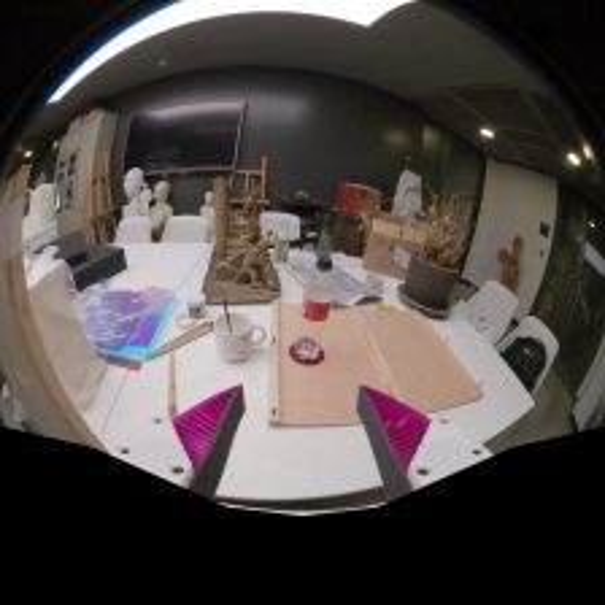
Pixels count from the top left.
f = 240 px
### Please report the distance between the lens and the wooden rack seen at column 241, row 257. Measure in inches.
approx. 31.5 in

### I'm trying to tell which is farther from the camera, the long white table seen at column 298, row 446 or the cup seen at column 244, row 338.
the cup

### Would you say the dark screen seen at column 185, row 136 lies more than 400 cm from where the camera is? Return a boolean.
false

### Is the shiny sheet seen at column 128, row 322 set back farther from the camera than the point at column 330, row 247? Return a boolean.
false

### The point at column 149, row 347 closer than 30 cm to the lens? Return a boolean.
false

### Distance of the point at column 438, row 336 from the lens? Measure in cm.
approx. 69.4 cm

